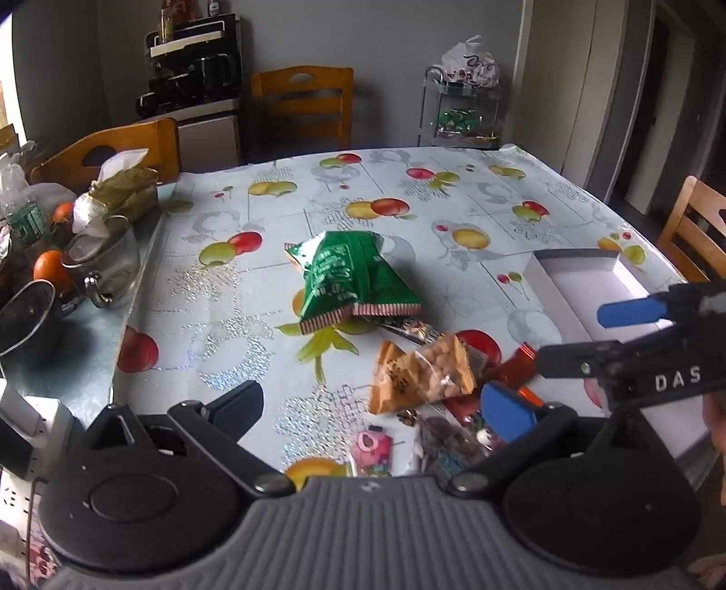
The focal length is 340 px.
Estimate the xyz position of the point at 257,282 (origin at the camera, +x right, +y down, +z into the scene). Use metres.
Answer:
(-0.131, -0.023, 0.385)

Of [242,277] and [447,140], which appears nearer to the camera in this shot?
[242,277]

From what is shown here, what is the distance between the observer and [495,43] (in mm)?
1252

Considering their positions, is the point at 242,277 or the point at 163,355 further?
the point at 242,277

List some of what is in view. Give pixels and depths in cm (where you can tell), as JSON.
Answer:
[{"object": "tissue pack", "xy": [127, 186], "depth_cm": 42.0}, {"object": "glass jug", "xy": [105, 263]}]

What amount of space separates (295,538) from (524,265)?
457 mm

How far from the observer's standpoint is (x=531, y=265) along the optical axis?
1.267ft

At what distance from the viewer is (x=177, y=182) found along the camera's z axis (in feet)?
1.826

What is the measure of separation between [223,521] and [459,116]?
171.1 centimetres

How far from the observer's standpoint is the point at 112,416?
0.233ft

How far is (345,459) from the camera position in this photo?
243mm

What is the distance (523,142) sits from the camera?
2028mm

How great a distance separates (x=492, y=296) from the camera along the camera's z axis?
38.3 cm

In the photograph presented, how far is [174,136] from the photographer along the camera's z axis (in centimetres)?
55.1

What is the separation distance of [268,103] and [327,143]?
325 mm

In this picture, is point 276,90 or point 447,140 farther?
point 447,140

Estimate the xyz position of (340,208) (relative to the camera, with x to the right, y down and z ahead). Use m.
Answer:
(-0.044, -0.148, 0.514)

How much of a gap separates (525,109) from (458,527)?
2.476m
